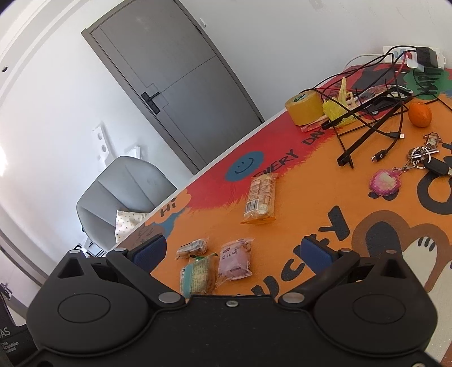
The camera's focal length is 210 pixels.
The physical width of the orange cracker pack @ <261, 199> comes out to 40 millimeters.
Looking at the pink charm and the green-banded biscuit pack @ <197, 275>, the camera sits closer to the pink charm.
The power strip has a depth from the camera of 317 millimeters.
The real-world distance between the brown nut bar @ <193, 248> and the yellow tape roll @ <304, 109> is approximately 339 millimeters.
